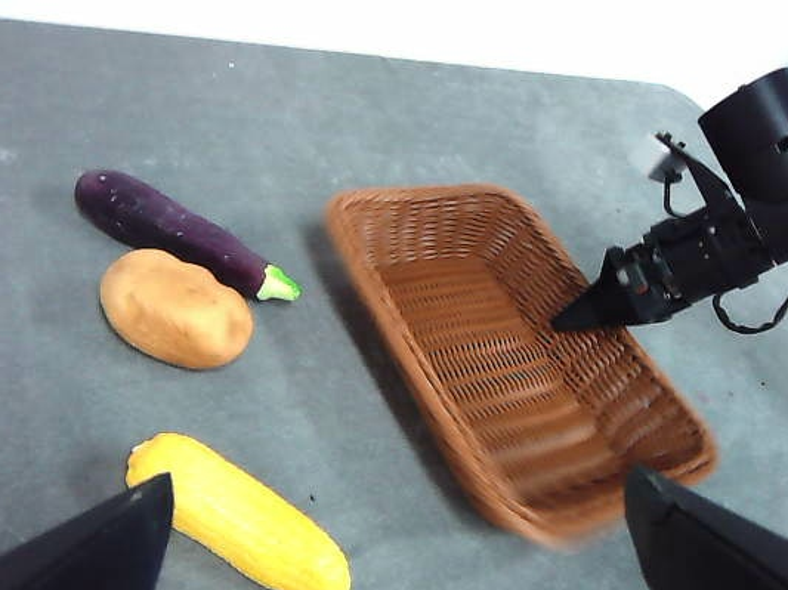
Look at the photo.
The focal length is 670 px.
**How far is the potato @ (164, 303) beyond where the jaws currently end, along the gripper axis (cm)? Number only.**
27.0

**How far am I from the corn @ (223, 509), measured at the fingertips (cm)? Number only.**
23.7

**Need the left-right offset of the eggplant @ (121, 206) wrt the fingertips. (Unit: cm) Number only. Count left as positive.**
+19.4

**Is the potato @ (164, 303) left or right of the gripper, and by how much (cm)? Number only. Use signs: + is left.**
+14.0

**What distance is the eggplant @ (121, 206) from the camera at (cm)? Number only.**
46.8

